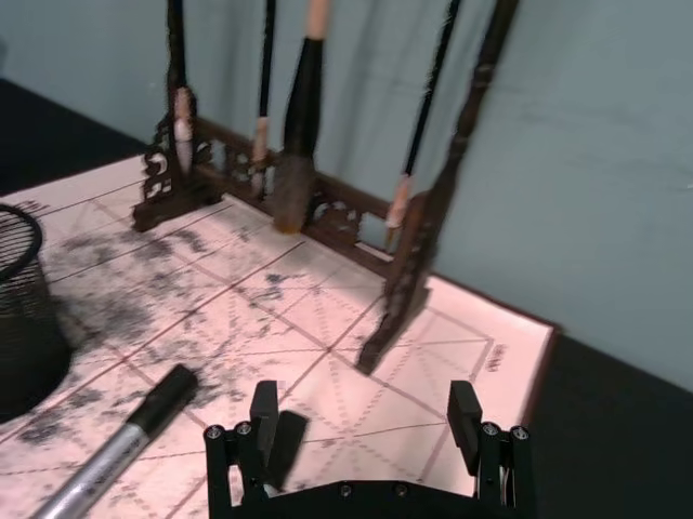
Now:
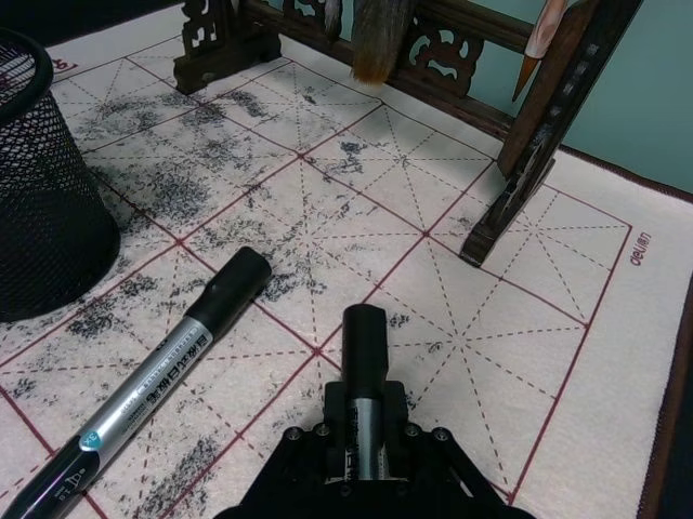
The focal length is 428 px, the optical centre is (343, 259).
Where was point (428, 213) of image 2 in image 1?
[332, 332]
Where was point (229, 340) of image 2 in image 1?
[160, 442]
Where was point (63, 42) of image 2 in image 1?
[38, 186]
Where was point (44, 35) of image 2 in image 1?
[21, 180]
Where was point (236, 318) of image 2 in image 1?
[167, 423]
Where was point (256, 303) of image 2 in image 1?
[185, 410]
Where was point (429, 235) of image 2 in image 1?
[331, 350]
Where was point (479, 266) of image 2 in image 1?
[369, 375]
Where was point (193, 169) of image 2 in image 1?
[141, 297]
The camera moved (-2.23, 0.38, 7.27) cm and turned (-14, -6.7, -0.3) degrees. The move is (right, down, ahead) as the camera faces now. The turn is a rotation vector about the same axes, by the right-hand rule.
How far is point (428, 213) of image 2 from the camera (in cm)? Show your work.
In image 1: (332, 332)
Lens distortion: small
Without the rotation = (332, 332) rotated by (14, 6.7, 0.3) degrees = (382, 227)
Shift in x = 382 - 428 = -46 px
Pixels from centre = 382 - 343 = 39 px
Depth = (focal length * move right - pixels from centre * move ahead) / shift = (428 * (-2.23) - 39 * 7.27) / (-46) = (-954.44 - 283.53) / (-46) = -1237.97 / (-46) = 26.9 cm
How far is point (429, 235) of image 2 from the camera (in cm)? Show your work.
In image 1: (331, 350)
Lens distortion: small
Without the rotation = (331, 350) rotated by (14, 6.7, 0.3) degrees = (381, 244)
Shift in x = 381 - 429 = -48 px
Pixels from centre = 381 - 343 = 38 px
Depth = (focal length * move right - pixels from centre * move ahead) / shift = (428 * (-2.23) - 38 * 7.27) / (-48) = (-954.44 - 276.26) / (-48) = -1230.7 / (-48) = 25.6 cm
